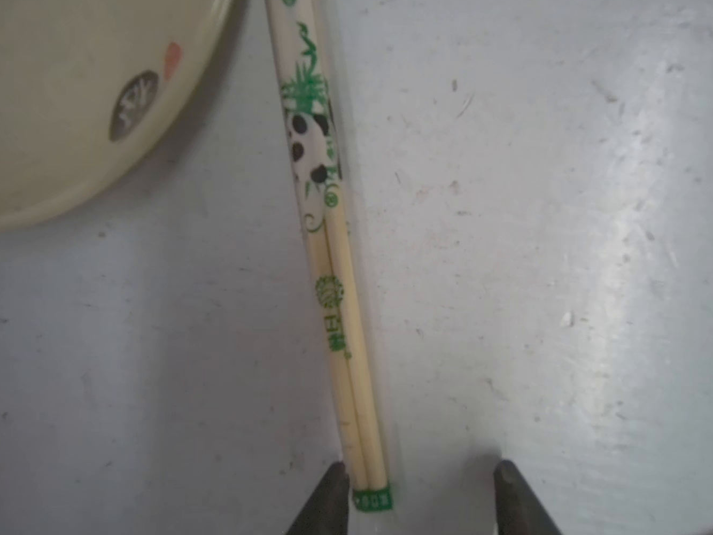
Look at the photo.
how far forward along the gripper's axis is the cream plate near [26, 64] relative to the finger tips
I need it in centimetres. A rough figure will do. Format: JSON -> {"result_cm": 4}
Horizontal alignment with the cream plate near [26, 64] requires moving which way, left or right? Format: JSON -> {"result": "left"}
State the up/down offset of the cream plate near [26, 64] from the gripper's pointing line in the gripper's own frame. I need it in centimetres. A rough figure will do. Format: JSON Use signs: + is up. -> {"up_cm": 9}
